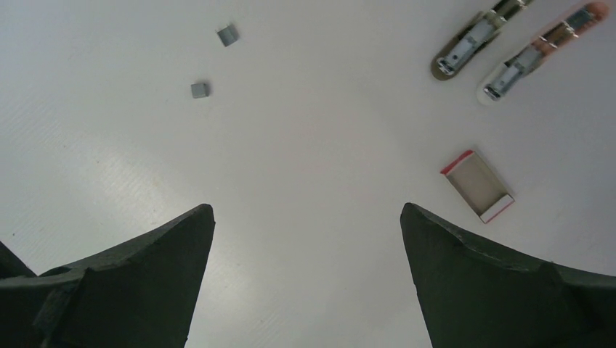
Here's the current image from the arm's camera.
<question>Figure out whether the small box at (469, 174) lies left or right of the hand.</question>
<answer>right</answer>
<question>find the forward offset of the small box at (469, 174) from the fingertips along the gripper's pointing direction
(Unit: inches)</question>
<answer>4.5</answer>
